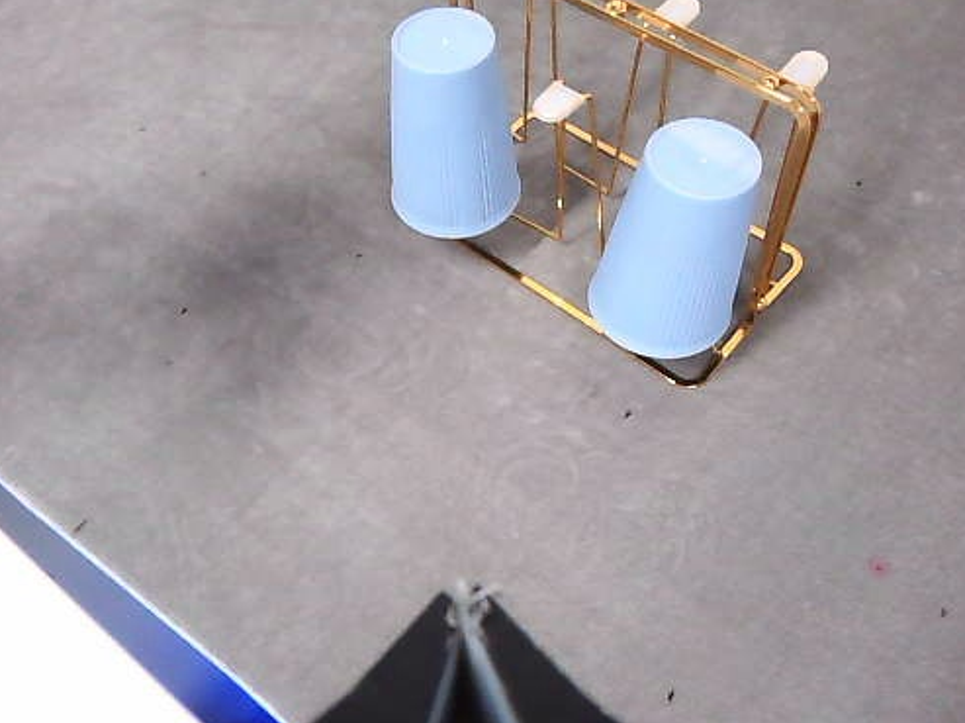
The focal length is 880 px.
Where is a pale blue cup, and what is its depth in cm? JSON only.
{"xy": [453, 161], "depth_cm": 49.6}
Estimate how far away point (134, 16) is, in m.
0.728
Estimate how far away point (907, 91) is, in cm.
62.6
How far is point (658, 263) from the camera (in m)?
0.445
